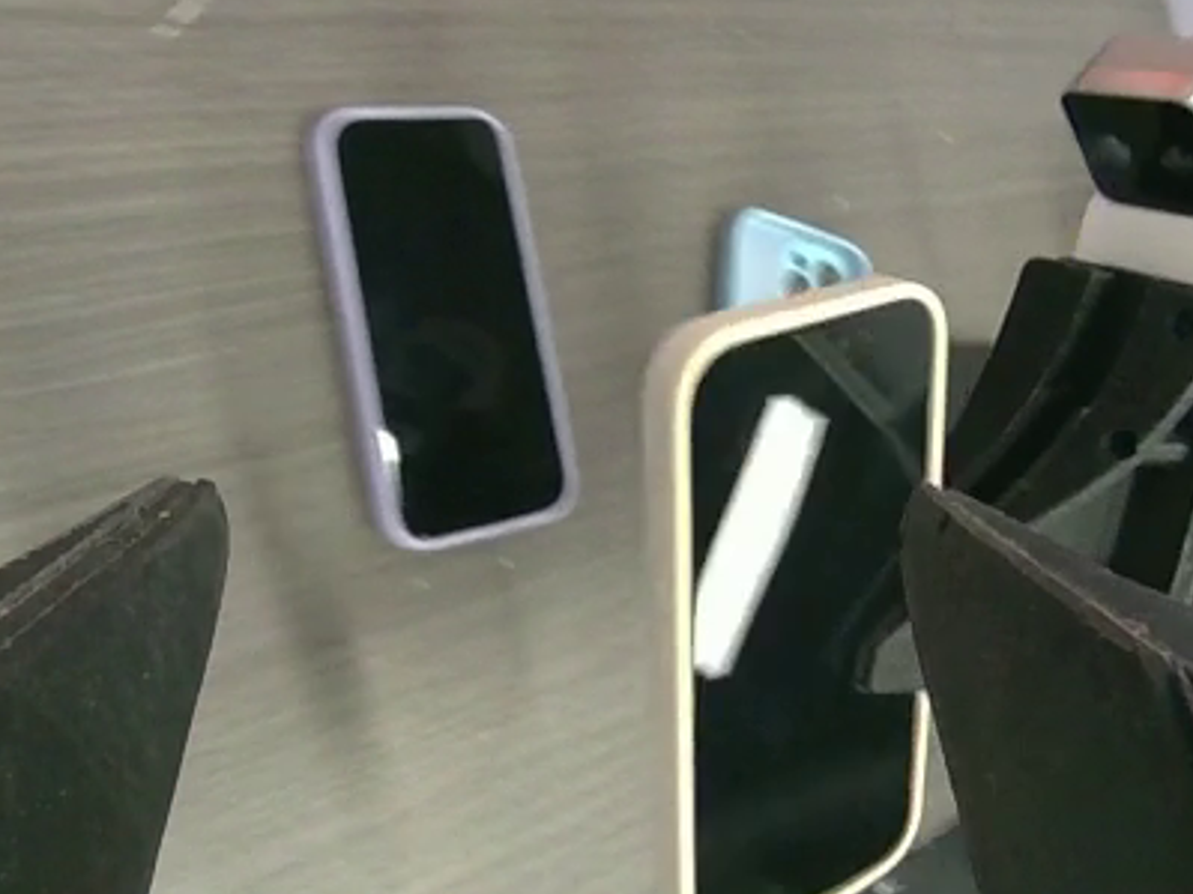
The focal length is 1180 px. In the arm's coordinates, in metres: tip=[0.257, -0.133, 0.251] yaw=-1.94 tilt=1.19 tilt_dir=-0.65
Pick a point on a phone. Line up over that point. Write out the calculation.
Phone: pixel (802, 614)
Spot straight below the gripper: (91, 579)
Error right in the picture ≈ 0.101 m
Error up in the picture ≈ -0.010 m
Picture right, in the arm's axes = (cos(yaw), sin(yaw)) = (cos(-1.94), sin(-1.94)) = (-0.361, -0.933)
Picture up, in the arm's axes = (-sin(yaw), cos(yaw)) = (0.933, -0.361)
Move = error right × picture right + error up × picture up = 0.101 × (-0.361, -0.933) + (-0.010) × (0.933, -0.361) = (-0.046, -0.091) m
New position = tip + move = (0.257, -0.133) + (-0.046, -0.091) = (0.211, -0.224) m
Distance to move = √((-0.046)² + (-0.091)²) = 0.102 m
Lined up to begin with (within 0.02 m)? 0.102 ≥ 0.02, so no
